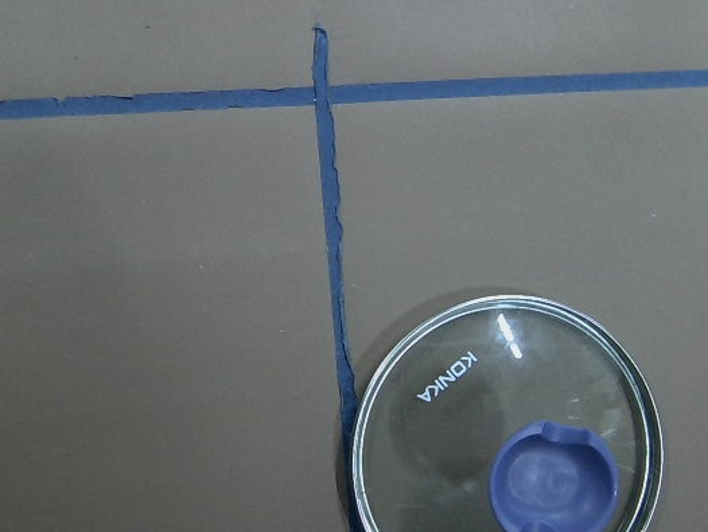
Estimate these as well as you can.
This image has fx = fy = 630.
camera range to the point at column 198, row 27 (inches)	12.8
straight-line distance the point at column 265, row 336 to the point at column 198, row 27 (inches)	6.5
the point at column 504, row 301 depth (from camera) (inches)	13.2
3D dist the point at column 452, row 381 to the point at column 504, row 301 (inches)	2.0
